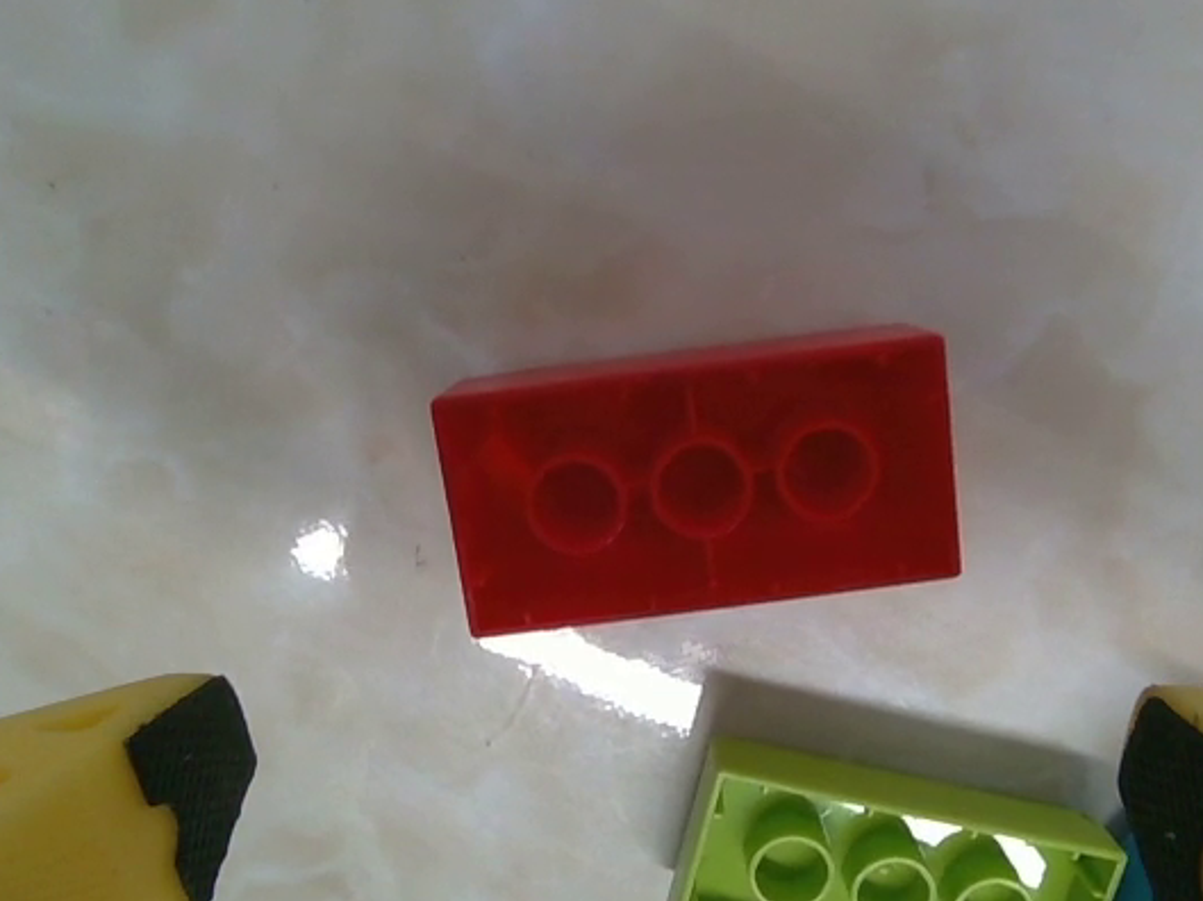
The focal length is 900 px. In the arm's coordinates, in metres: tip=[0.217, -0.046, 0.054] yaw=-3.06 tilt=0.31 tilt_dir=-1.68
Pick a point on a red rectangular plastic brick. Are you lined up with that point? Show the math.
Red rectangular plastic brick: pixel (699, 478)
Where the gripper would land: (670, 630)
Error right in the picture ~ 0.004 m
Error up in the picture ~ 0.021 m
Picture right, in the arm's axes = (cos(yaw), sin(yaw)) = (cos(-3.06), sin(-3.06)) = (-0.997, -0.082)
Picture up, in the arm's axes = (-sin(yaw), cos(yaw)) = (0.082, -0.997)
Move = error right * picture right + error up * picture up = 0.004 * (-0.997, -0.082) + 0.021 * (0.082, -0.997) = (-0.002, -0.021) m
New position = tip + move = (0.217, -0.046) + (-0.002, -0.021) = (0.215, -0.067) m
Distance to move = sqrt((-0.002)**2 + (-0.021)**2) = 0.021 m
Lined up (within 0.02 m)? 0.021 >= 0.02, so no
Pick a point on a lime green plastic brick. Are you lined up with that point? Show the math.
Lime green plastic brick: pixel (881, 861)
Where the gripper would land: (670, 630)
Error right in the picture ~ 0.032 m
Error up in the picture ~ -0.040 m
Picture right, in the arm's axes = (cos(yaw), sin(yaw)) = (cos(-3.06), sin(-3.06)) = (-0.997, -0.082)
Picture up, in the arm's axes = (-sin(yaw), cos(yaw)) = (0.082, -0.997)
Move = error right * picture right + error up * picture up = 0.032 * (-0.997, -0.082) + (-0.040) * (0.082, -0.997) = (-0.035, 0.037) m
New position = tip + move = (0.217, -0.046) + (-0.035, 0.037) = (0.182, -0.009) m
Distance to move = sqrt((-0.035)**2 + 0.037**2) = 0.051 m
Lined up (within 0.02 m)? 0.051 >= 0.02, so no
